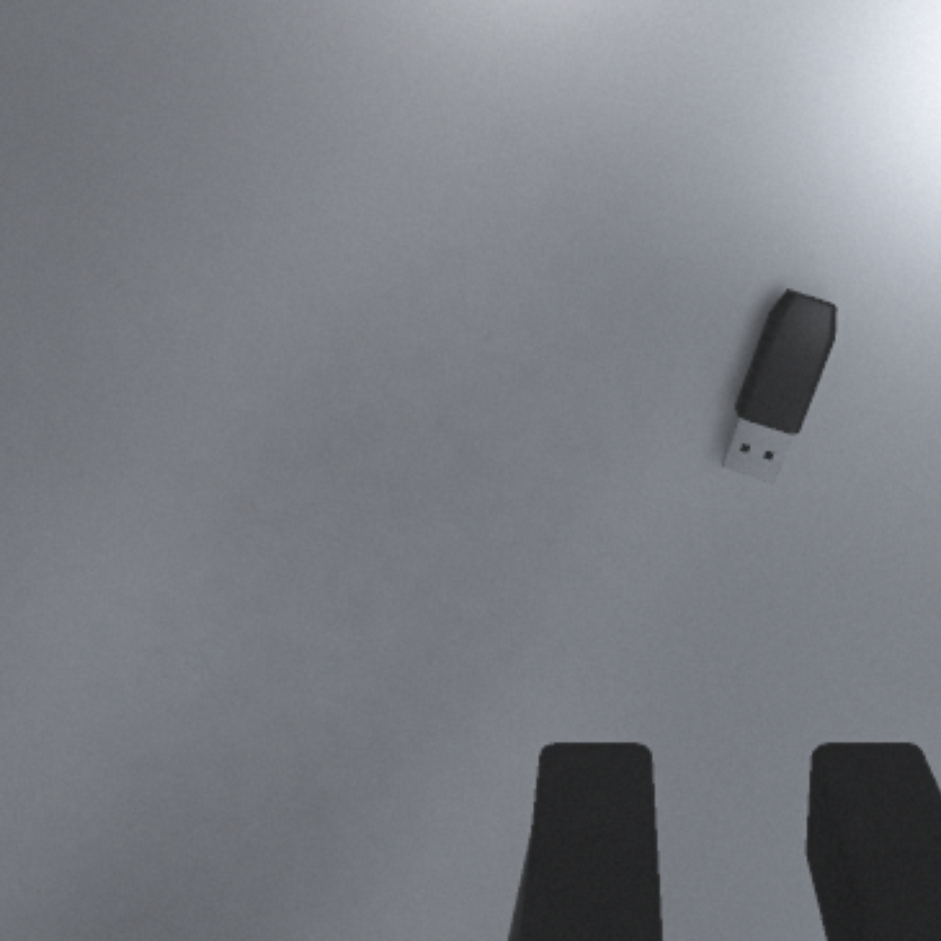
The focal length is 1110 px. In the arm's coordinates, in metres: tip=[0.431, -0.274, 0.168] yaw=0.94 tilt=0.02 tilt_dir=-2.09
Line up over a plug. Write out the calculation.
Plug: pixel (779, 382)
Going straight down, the gripper lands at: (677, 372)
Error right in the picture ≈ 0.022 m
Error up in the picture ≈ 0.001 m
Picture right, in the arm's axes = (cos(yaw), sin(yaw)) = (cos(0.94), sin(0.94)) = (0.590, 0.808)
Picture up, in the arm's axes = (-sin(yaw), cos(yaw)) = (-0.808, 0.590)
Move = error right × picture right + error up × picture up = 0.022 × (0.590, 0.808) + 0.001 × (-0.808, 0.590) = (0.012, 0.018) m
Goal = tip + move = (0.431, -0.274) + (0.012, 0.018) = (0.443, -0.256) m
Distance to move = √(0.012² + 0.018²) = 0.022 m
Already lined up (within 0.02 m)? 0.022 ≥ 0.02, so no
